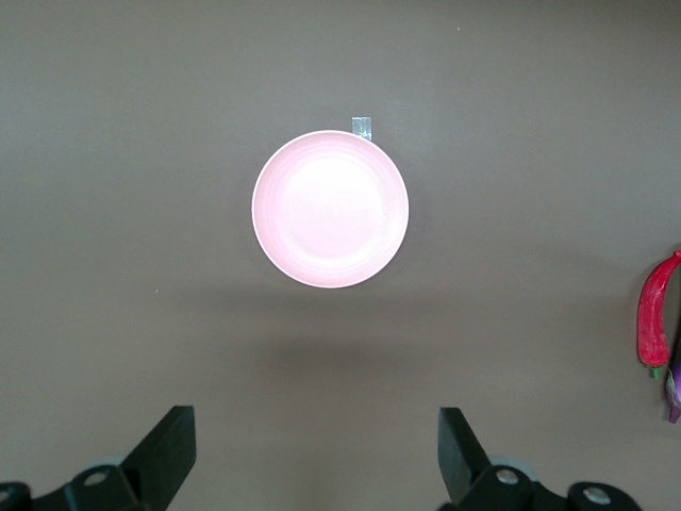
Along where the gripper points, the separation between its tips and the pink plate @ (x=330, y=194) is 385 mm.
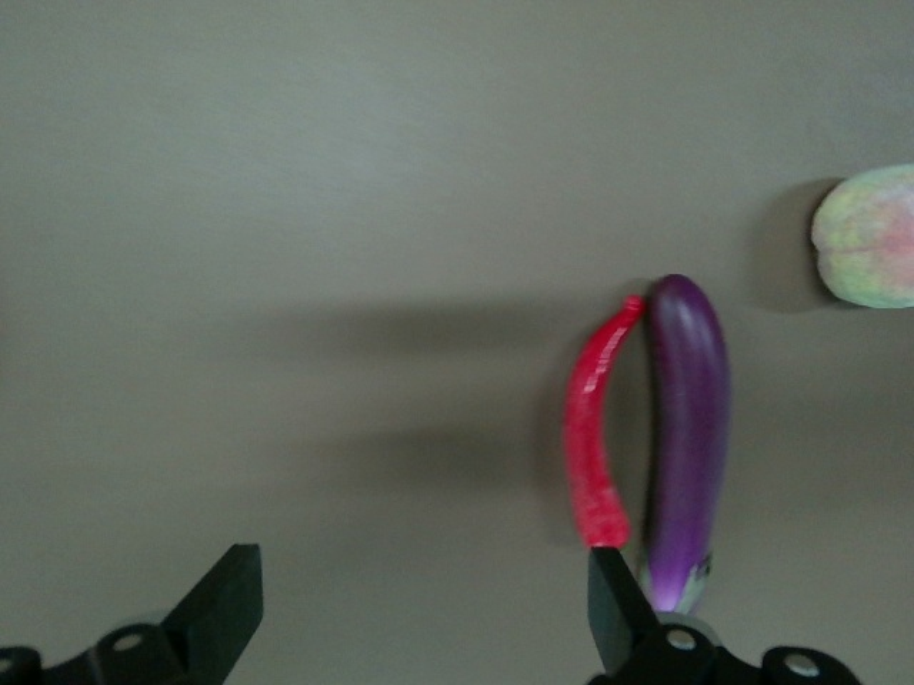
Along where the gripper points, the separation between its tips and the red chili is 165 mm.
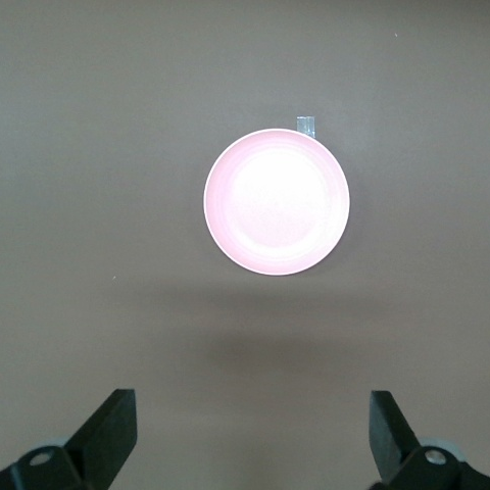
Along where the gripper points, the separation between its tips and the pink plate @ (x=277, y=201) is 403 mm.
